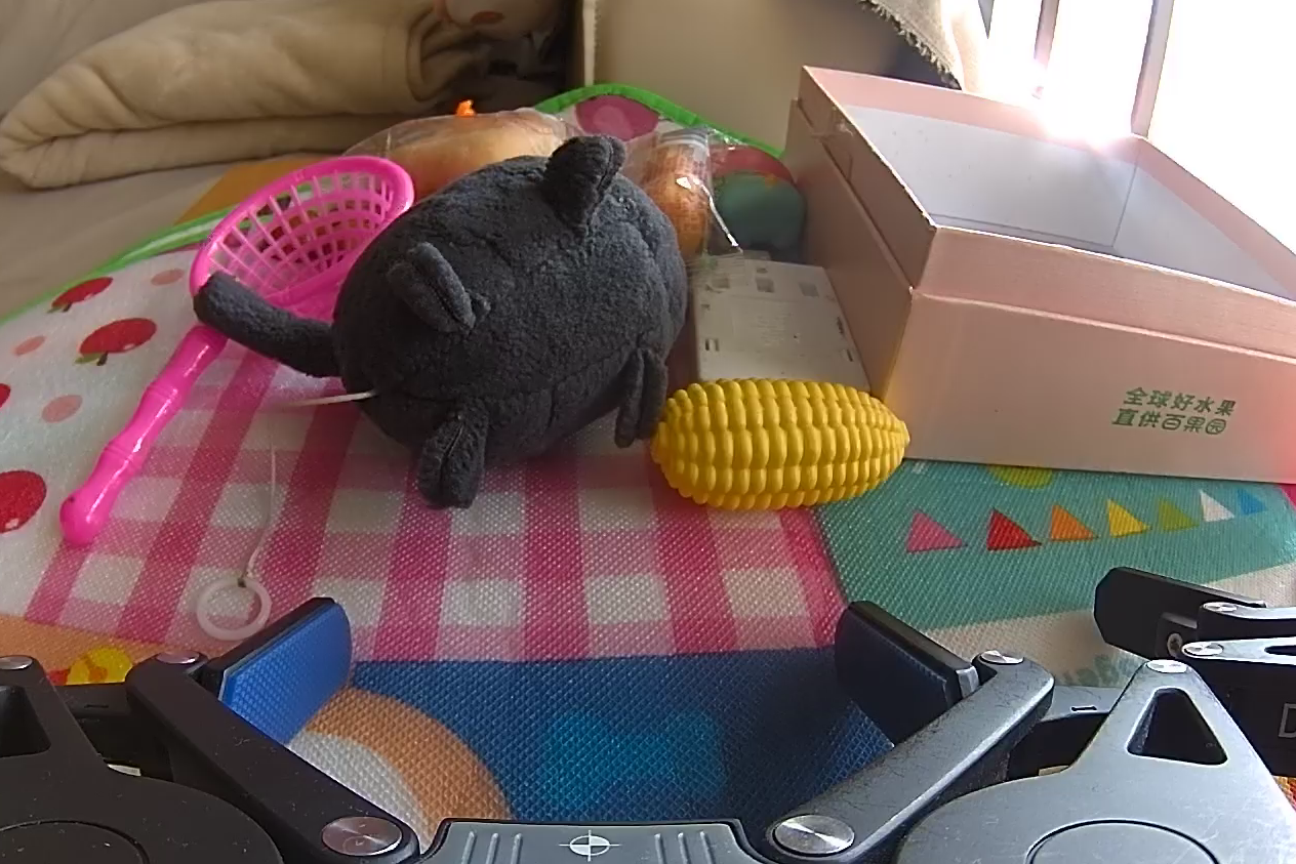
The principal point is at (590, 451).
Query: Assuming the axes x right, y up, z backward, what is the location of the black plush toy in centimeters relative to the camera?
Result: (-1.7, 2.1, -15.7)
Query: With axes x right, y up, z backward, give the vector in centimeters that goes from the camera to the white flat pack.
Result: (5.7, 3.3, -22.3)
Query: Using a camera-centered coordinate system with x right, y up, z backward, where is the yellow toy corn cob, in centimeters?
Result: (4.4, -0.4, -16.8)
